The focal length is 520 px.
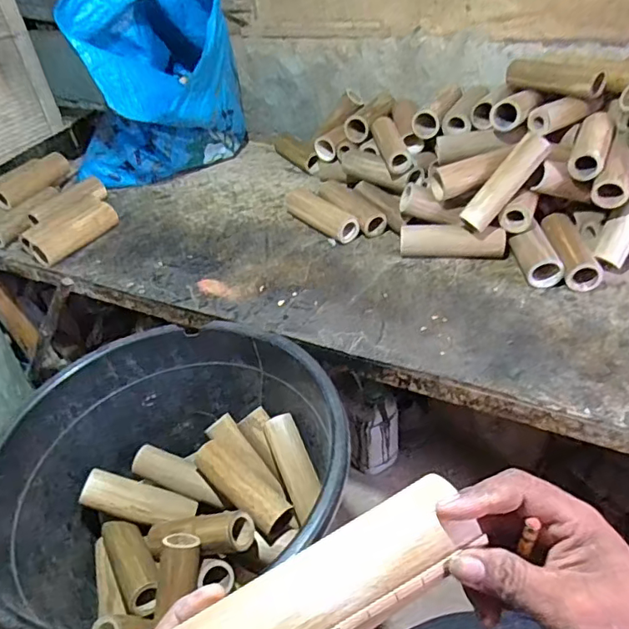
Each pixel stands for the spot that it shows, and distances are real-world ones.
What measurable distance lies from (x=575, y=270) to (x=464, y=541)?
669mm

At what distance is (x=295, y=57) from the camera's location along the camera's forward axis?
1.280 m

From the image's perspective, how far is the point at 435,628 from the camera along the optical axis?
16.53 inches

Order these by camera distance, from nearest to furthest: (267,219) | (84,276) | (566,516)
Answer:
1. (566,516)
2. (84,276)
3. (267,219)

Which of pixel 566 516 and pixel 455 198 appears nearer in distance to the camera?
pixel 566 516

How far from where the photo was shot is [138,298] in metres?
0.954

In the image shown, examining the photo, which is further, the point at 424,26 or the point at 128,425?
the point at 424,26

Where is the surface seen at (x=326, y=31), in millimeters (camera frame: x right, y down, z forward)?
(29, -676, 1246)

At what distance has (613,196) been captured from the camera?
83.0 cm

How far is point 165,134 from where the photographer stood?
48.24 inches

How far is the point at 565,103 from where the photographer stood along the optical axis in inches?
36.97

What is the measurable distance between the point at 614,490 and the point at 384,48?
105.6cm

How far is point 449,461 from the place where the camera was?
1.223 m

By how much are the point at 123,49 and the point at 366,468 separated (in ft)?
3.489

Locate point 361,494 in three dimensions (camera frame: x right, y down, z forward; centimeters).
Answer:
(10.8, 41.2, 119.7)

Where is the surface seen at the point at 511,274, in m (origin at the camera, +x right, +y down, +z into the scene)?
(0.343, -0.070, 0.907)

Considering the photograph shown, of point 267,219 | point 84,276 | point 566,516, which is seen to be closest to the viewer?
point 566,516

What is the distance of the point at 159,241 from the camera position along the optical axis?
42.88 inches

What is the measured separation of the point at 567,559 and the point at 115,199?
3.969 ft

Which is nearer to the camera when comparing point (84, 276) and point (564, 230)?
point (564, 230)

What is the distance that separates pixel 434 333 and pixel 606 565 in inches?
21.72

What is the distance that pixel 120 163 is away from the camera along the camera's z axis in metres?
1.250

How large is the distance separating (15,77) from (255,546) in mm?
1222
